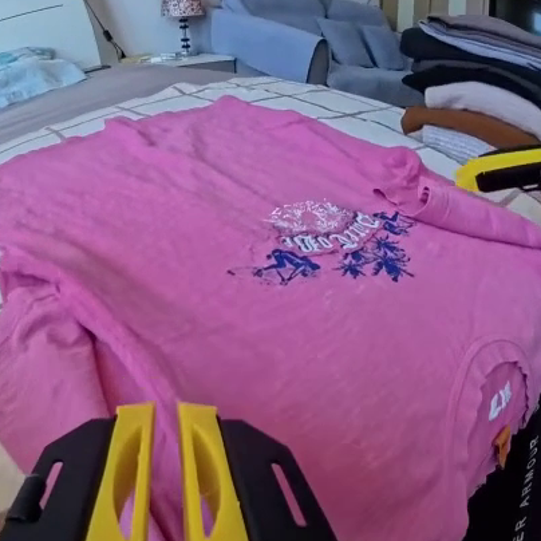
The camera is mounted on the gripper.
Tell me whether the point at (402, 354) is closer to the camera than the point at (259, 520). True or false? False.
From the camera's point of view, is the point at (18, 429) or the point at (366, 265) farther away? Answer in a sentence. Seen from the camera, of the point at (366, 265) and the point at (18, 429) the further one is the point at (366, 265).
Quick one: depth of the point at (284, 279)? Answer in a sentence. From the look of it, the point at (284, 279) is 13.0 inches from the camera.
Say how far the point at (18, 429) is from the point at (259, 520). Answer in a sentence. The real-world distance between the point at (18, 429) and the point at (259, 520) is approximately 7.7 inches.
